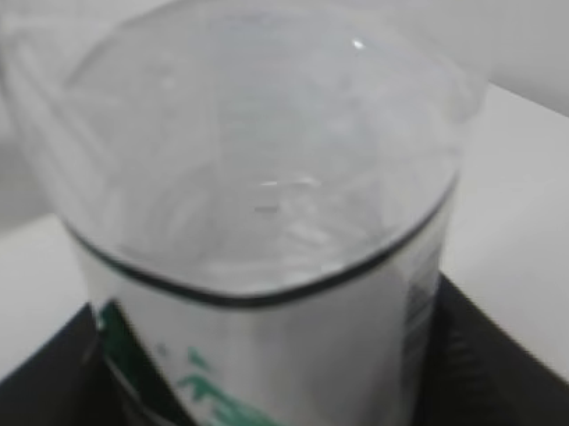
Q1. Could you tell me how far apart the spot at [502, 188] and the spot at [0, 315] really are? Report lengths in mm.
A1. 217

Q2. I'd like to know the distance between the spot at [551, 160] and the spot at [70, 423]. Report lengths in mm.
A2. 297

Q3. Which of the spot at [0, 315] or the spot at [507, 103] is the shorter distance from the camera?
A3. spot at [0, 315]

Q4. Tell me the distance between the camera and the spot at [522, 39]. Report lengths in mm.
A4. 352

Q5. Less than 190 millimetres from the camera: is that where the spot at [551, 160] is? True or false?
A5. False

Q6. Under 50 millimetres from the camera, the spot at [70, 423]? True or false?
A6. False

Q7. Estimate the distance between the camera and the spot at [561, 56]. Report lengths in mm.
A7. 339

